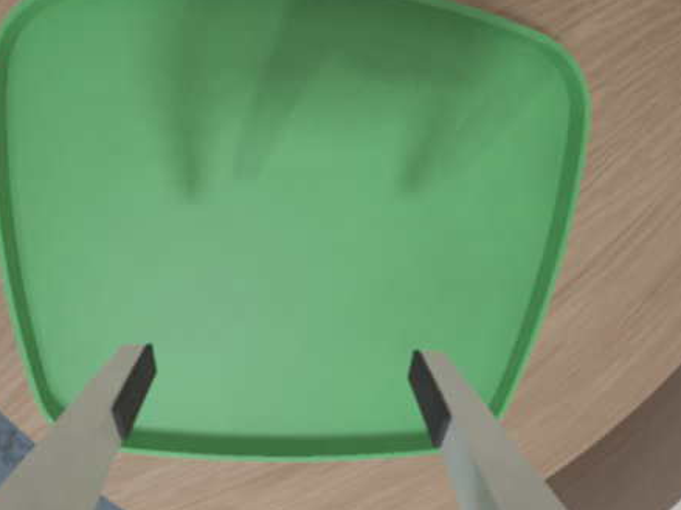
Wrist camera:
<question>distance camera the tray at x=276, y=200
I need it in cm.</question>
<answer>Approximately 14.7 cm</answer>
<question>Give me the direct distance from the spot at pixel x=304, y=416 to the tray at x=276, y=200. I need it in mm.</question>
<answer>Approximately 108 mm</answer>
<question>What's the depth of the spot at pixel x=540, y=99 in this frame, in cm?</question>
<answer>Approximately 15.4 cm</answer>
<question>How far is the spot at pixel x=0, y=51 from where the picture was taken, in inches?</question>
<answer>Approximately 3.8 in</answer>
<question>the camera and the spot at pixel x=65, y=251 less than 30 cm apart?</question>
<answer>Yes</answer>
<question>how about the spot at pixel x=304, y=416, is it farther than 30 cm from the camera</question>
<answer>No</answer>
